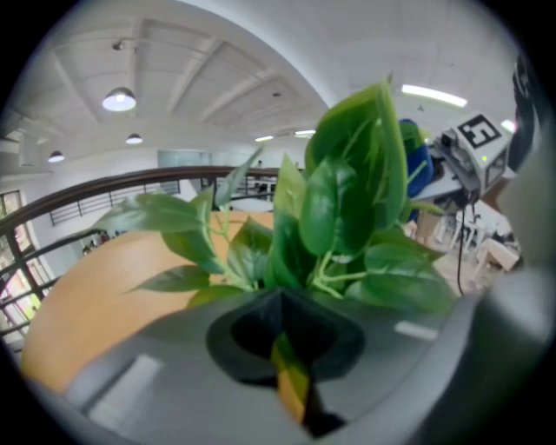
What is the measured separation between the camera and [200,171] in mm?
689

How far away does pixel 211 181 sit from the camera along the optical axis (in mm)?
795

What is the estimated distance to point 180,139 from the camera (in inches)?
143.41
